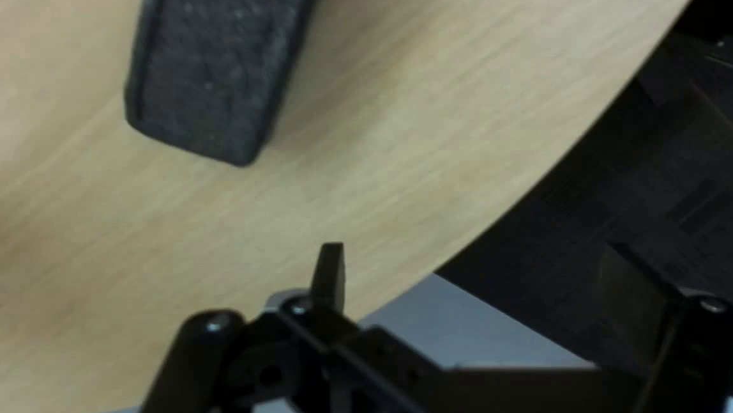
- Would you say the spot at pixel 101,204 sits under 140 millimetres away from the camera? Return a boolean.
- false
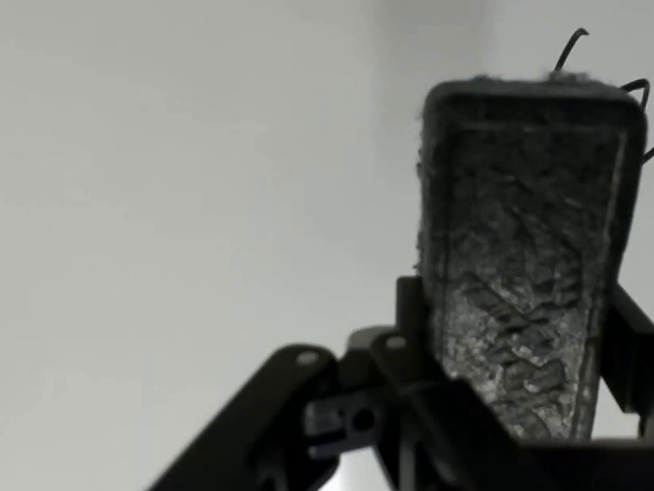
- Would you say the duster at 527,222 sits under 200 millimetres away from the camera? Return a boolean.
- true
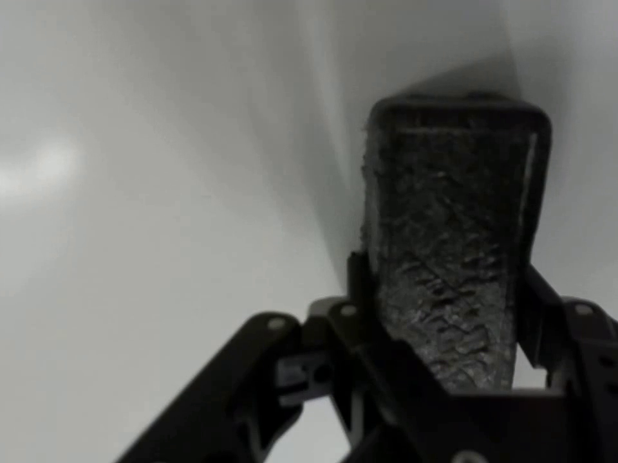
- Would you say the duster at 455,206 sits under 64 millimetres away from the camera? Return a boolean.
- false
